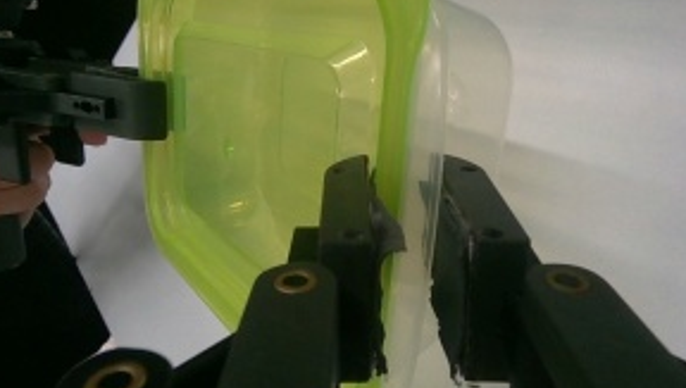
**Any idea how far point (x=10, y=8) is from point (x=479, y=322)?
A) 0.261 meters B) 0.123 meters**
A

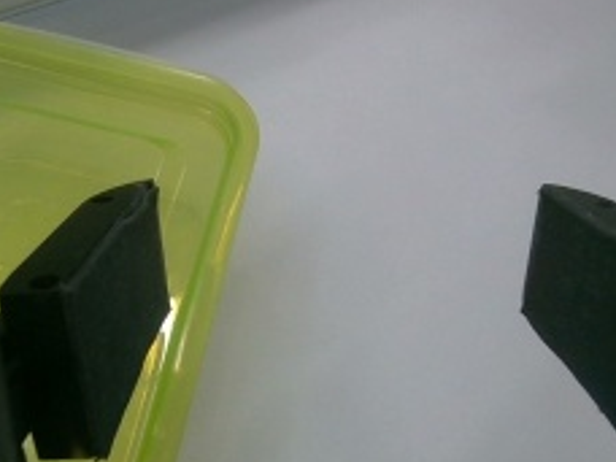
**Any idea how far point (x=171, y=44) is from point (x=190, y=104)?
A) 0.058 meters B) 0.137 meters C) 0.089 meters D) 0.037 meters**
C

